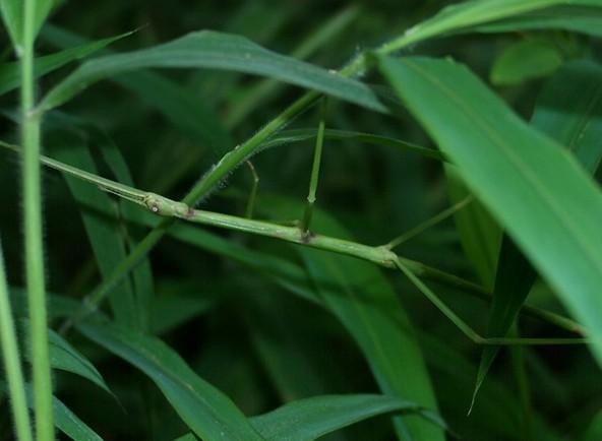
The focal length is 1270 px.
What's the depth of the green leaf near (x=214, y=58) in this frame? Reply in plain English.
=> Looks like 21.1 cm.
